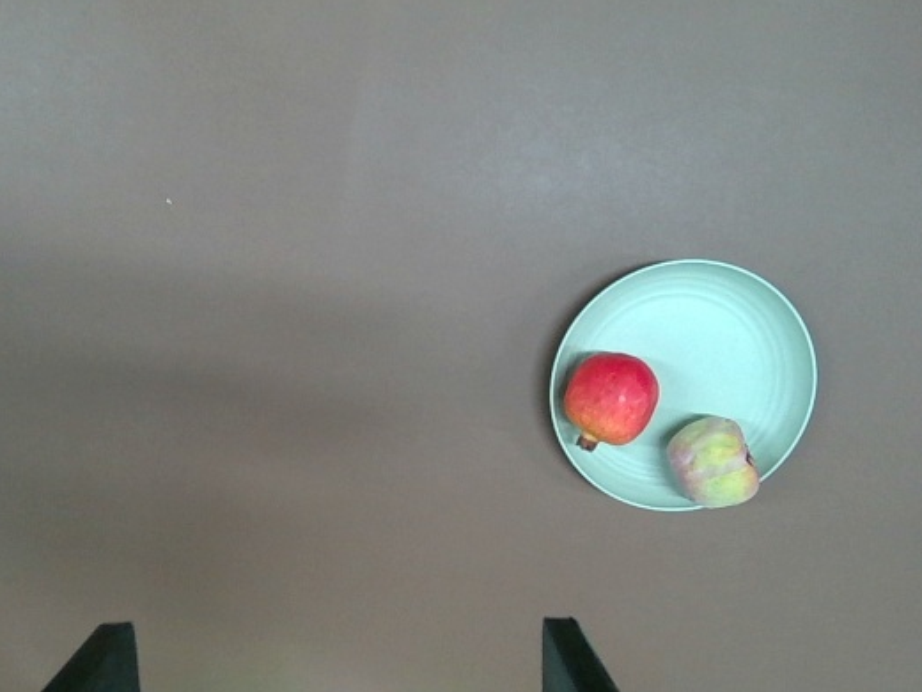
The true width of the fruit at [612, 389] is 7.2 centimeters.
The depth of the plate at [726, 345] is 59.5 centimeters.
